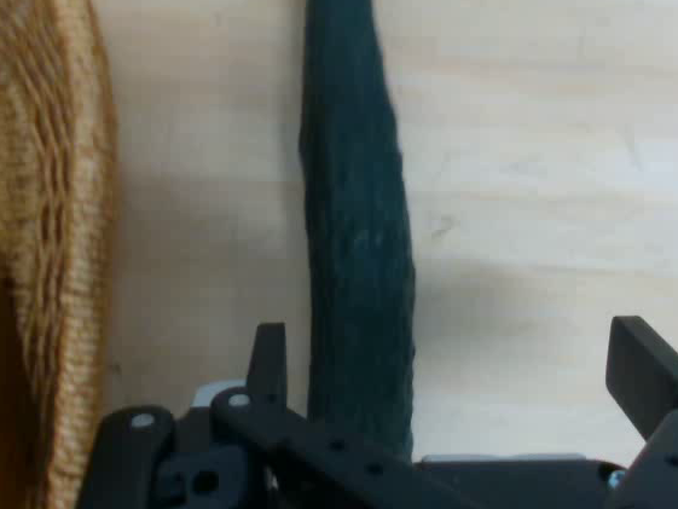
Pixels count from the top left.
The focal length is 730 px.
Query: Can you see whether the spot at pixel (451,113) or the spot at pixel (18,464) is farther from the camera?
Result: The spot at pixel (451,113).
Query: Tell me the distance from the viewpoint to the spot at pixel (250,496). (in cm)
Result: 13.0 centimetres.
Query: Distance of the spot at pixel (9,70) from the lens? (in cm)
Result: 25.9 centimetres.
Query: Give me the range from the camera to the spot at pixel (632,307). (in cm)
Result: 25.9 centimetres.
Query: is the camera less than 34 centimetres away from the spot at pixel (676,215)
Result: Yes.
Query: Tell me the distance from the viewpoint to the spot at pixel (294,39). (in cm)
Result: 26.7 centimetres.
